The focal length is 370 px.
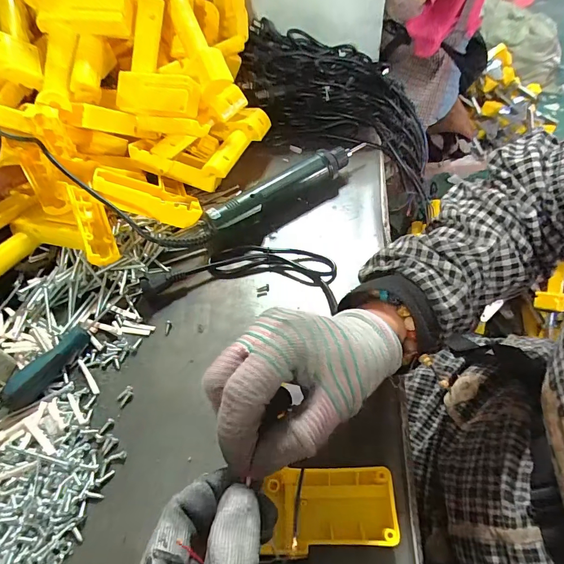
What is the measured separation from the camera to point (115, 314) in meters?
0.38

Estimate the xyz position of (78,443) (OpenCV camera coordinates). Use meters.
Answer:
(-0.163, 0.129, 0.295)

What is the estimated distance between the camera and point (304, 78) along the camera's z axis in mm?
592

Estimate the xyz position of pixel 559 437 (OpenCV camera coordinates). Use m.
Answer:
(0.163, 0.091, 0.216)

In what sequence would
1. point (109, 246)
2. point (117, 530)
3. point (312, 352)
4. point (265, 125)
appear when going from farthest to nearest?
1. point (265, 125)
2. point (109, 246)
3. point (117, 530)
4. point (312, 352)

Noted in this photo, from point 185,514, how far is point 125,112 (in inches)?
18.72

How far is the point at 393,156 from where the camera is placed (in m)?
0.56

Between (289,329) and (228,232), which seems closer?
(289,329)

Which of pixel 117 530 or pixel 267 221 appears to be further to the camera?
pixel 267 221

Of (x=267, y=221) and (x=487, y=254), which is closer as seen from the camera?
(x=487, y=254)

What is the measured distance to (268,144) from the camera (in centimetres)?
58.0

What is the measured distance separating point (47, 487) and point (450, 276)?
13.22 inches

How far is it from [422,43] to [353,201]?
90.9 centimetres

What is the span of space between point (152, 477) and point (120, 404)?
0.236 ft

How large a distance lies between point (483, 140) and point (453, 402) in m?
2.27

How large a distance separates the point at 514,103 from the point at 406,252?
2506 mm

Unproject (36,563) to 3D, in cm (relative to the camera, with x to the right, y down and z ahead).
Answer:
(-16.4, 18.9, 24.6)

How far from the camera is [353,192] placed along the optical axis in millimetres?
491

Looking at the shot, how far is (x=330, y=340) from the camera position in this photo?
0.658 ft

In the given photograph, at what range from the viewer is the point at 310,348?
0.19 metres

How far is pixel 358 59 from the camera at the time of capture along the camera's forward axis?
2.066ft

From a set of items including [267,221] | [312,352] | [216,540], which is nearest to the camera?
[216,540]

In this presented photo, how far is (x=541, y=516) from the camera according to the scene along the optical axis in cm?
26.8
